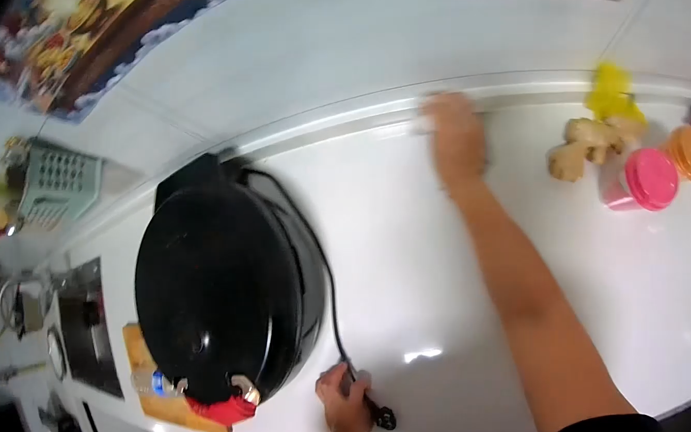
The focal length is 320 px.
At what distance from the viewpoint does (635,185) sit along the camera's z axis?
25.3 cm

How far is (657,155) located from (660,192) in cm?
4.7

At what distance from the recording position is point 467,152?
1.282 feet

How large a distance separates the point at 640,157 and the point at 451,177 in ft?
0.825

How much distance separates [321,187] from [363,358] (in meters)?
0.277

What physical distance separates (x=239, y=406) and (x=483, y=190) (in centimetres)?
44.3

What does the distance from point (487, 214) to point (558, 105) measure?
0.246 m

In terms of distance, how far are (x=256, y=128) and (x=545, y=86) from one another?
0.450m

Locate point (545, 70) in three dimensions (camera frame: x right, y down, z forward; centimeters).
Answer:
(28.6, -23.8, 37.6)

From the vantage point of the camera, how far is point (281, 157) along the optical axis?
0.543 metres

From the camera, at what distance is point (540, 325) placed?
25.8 centimetres

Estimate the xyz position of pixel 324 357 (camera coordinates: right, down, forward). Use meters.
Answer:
(-0.042, 0.224, 0.474)

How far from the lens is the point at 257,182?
1.839 ft

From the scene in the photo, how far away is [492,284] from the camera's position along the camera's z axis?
331 mm

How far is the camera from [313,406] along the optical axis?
498mm

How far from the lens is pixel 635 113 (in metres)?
0.340

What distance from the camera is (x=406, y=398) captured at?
420 mm

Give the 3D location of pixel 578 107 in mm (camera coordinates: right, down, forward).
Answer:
(366, -197, 397)
